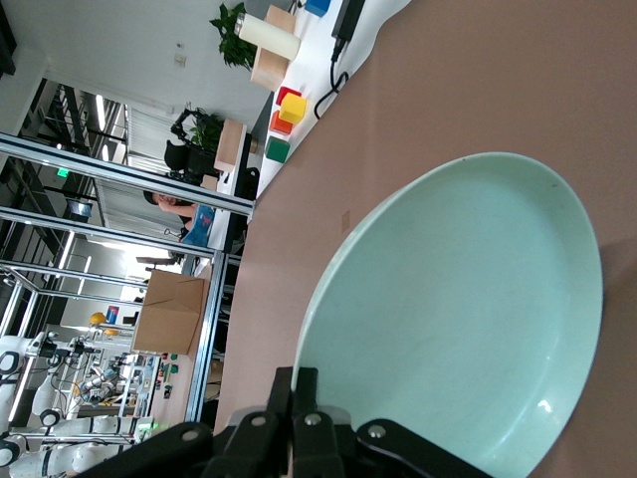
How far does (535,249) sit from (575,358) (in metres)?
0.067

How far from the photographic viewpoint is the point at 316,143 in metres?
0.748

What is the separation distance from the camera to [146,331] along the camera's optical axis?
1.734 m

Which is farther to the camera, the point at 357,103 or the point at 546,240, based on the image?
the point at 357,103

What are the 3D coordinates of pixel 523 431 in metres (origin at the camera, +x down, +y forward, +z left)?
(0.101, 0.205, -0.108)

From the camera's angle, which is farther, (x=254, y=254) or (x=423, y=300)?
(x=254, y=254)

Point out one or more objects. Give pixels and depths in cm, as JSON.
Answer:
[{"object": "green plate", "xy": [457, 319], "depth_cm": 18.4}]

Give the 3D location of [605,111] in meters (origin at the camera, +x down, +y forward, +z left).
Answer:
(-0.082, 0.237, -0.176)

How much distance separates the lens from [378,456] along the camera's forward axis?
0.333 ft

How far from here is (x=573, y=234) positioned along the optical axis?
0.605 ft

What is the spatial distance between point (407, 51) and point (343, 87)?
0.662 ft

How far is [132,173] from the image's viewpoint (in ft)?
3.607

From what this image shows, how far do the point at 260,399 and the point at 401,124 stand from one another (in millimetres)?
549

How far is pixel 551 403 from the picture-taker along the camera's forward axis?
0.670ft

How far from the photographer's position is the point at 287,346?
65.1cm

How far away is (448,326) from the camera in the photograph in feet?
0.600

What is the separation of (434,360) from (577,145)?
0.578ft

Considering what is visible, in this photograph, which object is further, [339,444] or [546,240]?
[546,240]
